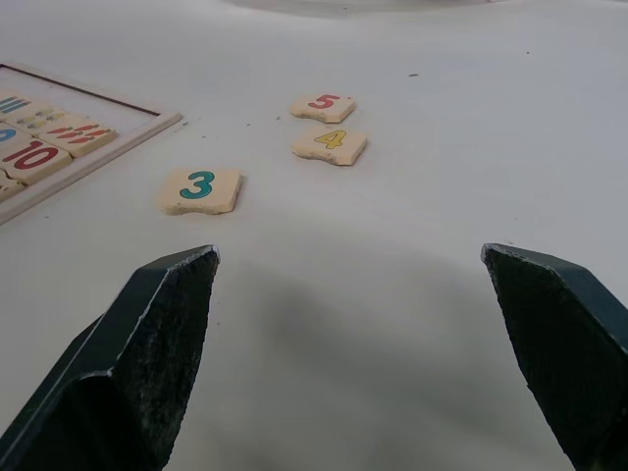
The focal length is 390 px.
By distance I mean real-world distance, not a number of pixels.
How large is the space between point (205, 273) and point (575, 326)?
7.7 cm

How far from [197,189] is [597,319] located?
156 mm

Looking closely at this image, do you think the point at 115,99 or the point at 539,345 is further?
the point at 115,99

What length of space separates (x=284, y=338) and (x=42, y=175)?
0.515 ft

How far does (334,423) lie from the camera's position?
0.339ft

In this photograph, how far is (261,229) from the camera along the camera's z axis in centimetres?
16.3

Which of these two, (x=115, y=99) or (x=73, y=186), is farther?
(x=115, y=99)

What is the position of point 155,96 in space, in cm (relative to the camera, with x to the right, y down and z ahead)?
(-10.7, -9.3, 25.8)

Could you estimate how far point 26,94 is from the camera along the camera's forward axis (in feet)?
0.856

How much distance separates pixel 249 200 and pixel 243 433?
0.104 meters

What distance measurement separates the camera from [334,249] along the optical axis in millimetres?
152

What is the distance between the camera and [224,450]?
92mm

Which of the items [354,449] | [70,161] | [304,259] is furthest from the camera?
[70,161]

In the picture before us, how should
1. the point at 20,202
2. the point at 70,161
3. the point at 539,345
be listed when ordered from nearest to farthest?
the point at 539,345 → the point at 20,202 → the point at 70,161

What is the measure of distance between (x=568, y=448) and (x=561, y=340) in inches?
0.75

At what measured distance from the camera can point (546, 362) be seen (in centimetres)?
7.5

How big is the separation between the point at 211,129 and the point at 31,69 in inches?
7.23

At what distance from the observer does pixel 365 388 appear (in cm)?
11.0

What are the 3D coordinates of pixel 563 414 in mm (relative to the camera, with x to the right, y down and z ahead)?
(46, 33, 70)

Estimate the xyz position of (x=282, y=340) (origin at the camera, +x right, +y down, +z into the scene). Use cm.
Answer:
(-1.0, 3.4, 12.2)

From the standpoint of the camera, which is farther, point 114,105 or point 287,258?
point 114,105

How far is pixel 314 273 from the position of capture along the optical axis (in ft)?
0.471

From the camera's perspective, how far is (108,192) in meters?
0.185
